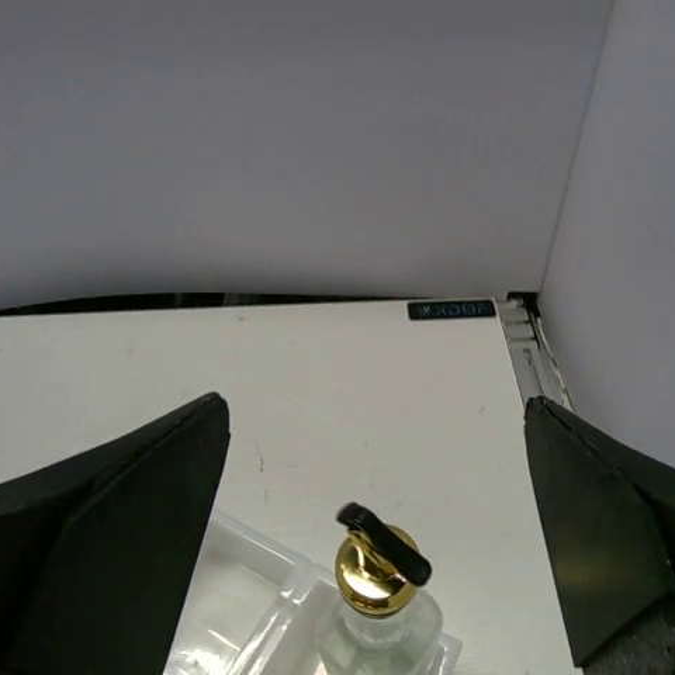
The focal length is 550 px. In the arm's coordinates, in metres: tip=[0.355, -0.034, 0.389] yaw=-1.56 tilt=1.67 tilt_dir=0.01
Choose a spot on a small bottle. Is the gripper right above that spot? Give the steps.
Small bottle: at (381, 626)
Spot straight below the gripper: (381, 528)
Gap right in the image: about -0.001 m
Gap up in the image: about -0.012 m
Image right, in the arm's axes = (cos(yaw), sin(yaw)) = (cos(-1.56), sin(-1.56)) = (0.011, -1.000)
Image up, in the arm's axes = (-sin(yaw), cos(yaw)) = (1.000, 0.011)
Move = gap right * image right + gap up * image up = -0.001 * (0.011, -1.000) + (-0.012) * (1.000, 0.011) = (-0.012, 0.001) m
Target = tip + move = (0.355, -0.034) + (-0.012, 0.001) = (0.343, -0.033) m
Length of the move = sqrt((-0.012)^2 + 0.001^2) = 0.012 m
Lined up (within 0.02 m)? 0.012 < 0.02, so yes
